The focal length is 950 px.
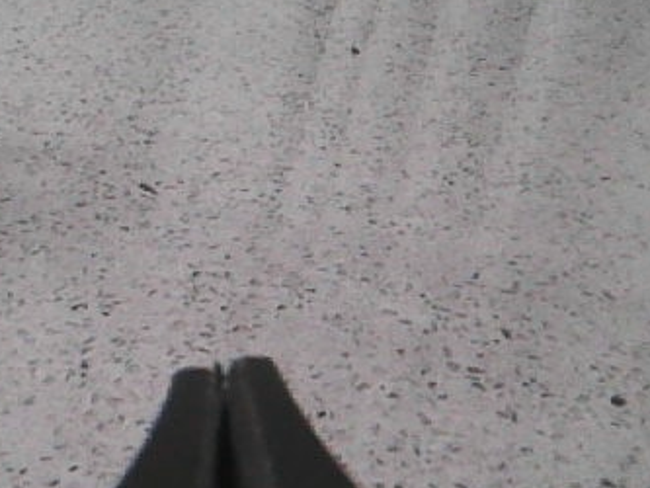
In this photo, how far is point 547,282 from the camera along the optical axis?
0.245 m

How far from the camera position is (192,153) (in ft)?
0.896

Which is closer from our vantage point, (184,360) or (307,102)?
(184,360)

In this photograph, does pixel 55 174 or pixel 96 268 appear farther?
pixel 55 174

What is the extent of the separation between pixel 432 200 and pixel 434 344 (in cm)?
6.0

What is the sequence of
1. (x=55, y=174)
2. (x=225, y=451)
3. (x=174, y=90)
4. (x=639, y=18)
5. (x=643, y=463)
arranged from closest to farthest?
(x=225, y=451) → (x=643, y=463) → (x=55, y=174) → (x=174, y=90) → (x=639, y=18)

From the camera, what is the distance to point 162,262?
0.231 metres

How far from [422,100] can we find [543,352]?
120 millimetres

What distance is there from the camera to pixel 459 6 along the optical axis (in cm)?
38.8

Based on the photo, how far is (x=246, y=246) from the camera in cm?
24.1

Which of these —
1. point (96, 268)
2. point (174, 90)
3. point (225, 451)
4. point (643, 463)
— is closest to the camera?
point (225, 451)

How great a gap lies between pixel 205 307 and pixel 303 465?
0.437 ft

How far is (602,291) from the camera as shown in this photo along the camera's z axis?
0.802 ft

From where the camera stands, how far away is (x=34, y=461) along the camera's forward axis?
0.587 feet

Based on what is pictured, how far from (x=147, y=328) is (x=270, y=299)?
1.20 inches

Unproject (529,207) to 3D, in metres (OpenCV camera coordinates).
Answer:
(0.056, -0.010, 0.272)

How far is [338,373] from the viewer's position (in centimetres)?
20.9

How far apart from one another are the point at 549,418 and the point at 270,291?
6.7cm

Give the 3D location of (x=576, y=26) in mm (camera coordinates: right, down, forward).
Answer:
(99, -86, 385)

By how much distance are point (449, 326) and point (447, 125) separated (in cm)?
9.7

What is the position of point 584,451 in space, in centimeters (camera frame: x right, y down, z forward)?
(5.1, 4.1, 20.1)

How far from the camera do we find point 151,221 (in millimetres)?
244

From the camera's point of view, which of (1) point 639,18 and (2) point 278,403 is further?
(1) point 639,18
